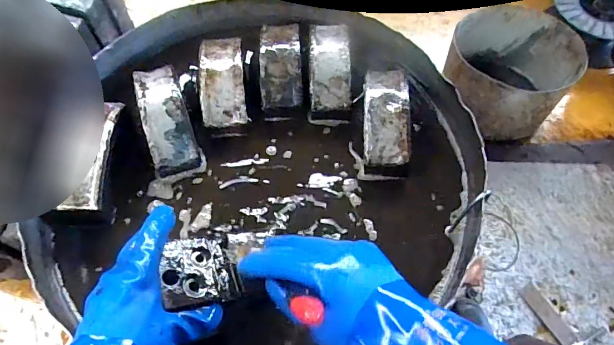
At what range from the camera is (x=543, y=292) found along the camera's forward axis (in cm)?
83.6

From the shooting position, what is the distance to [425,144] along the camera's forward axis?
618 millimetres

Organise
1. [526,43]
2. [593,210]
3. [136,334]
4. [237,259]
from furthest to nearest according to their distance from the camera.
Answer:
[526,43] > [593,210] > [237,259] > [136,334]

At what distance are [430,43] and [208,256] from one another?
3.149 ft

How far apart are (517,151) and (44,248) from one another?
931 mm

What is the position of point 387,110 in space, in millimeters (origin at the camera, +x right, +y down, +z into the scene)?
(109, -83, 555)

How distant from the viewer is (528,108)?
88.5 centimetres

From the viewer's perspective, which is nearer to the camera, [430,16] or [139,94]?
[139,94]

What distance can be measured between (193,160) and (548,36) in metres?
0.904

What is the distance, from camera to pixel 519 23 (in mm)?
1011

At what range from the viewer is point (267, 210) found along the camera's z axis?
551 mm

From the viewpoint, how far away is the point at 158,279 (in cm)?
40.9

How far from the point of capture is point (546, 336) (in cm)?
80.9

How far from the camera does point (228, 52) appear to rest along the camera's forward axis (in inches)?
24.23

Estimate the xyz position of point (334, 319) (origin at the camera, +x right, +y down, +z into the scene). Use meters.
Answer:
(0.022, 0.119, 0.334)

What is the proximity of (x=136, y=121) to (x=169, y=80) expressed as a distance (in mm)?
81

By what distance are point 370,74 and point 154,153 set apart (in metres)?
0.322

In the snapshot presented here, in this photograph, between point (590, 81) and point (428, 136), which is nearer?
point (428, 136)

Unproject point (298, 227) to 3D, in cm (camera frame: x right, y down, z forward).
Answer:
(-1.0, 7.2, 53.5)

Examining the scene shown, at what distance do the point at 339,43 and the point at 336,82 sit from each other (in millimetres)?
70

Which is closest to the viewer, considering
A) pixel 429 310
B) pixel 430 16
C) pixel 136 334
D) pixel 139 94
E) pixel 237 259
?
pixel 429 310

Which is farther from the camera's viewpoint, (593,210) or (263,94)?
(593,210)

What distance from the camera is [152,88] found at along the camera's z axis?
58.0cm
